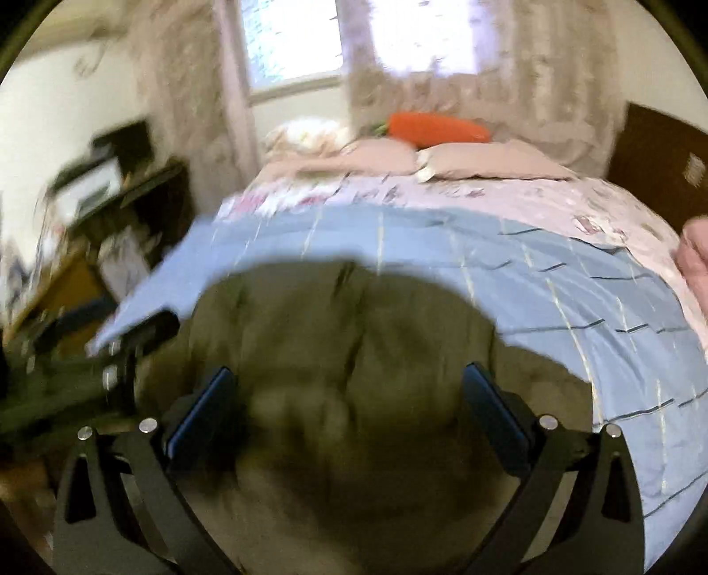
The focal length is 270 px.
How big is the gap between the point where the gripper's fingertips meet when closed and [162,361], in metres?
0.192

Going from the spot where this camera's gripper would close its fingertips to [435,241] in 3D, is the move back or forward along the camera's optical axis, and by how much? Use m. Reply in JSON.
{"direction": "forward", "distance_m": 0.424}

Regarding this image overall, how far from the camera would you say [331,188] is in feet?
2.951

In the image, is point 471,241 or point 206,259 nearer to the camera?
point 471,241

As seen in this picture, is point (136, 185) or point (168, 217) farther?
point (168, 217)

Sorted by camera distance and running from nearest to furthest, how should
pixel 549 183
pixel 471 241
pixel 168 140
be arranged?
pixel 471 241
pixel 549 183
pixel 168 140

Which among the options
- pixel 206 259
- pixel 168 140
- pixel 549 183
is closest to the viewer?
pixel 206 259

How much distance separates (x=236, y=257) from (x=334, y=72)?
45.51 inches

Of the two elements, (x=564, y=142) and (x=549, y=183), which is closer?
(x=549, y=183)

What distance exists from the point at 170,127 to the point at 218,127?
19.14 inches

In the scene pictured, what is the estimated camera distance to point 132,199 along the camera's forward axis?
41.43 inches

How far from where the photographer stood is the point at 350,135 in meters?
1.002

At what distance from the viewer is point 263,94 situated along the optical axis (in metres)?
1.174

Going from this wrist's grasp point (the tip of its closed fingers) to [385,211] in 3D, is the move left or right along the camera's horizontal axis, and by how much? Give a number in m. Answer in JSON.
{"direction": "right", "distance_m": 0.087}

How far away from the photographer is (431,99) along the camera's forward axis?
1045mm

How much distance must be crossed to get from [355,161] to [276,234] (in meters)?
0.529

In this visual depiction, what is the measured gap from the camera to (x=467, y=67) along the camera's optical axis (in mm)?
885

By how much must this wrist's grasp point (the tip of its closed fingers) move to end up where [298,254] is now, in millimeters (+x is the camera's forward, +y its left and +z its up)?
(442, 111, 110)

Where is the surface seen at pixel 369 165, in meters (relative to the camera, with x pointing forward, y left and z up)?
(0.985, -0.074, 0.480)

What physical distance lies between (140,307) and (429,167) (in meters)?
0.997

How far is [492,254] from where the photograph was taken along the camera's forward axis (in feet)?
1.622

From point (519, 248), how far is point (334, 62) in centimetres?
138.8

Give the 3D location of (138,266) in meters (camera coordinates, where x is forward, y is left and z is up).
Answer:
(1.184, 1.180, 0.125)

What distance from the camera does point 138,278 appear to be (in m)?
1.186

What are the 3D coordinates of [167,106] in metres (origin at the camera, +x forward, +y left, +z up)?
(1.140, 1.155, 1.157)

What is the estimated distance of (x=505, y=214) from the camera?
2.083 feet

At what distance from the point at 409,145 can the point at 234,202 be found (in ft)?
2.562
